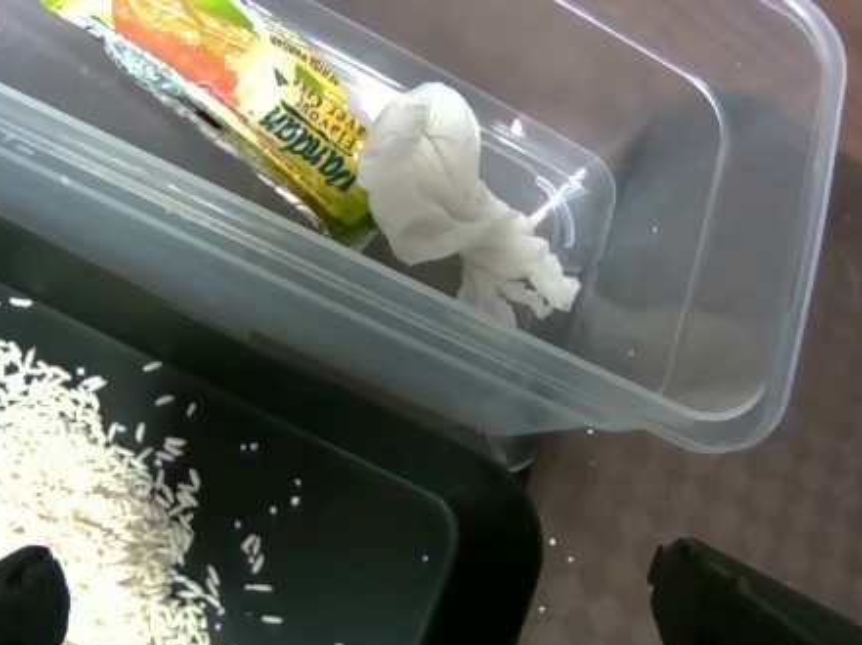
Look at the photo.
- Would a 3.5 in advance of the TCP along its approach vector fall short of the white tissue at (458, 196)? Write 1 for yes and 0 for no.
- 1
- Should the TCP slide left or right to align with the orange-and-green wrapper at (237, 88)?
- left
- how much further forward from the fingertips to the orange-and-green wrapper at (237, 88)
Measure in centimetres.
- 16.9 cm
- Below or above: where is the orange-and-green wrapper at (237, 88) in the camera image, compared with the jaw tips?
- above
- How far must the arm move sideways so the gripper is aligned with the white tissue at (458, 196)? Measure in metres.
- right 0.032 m
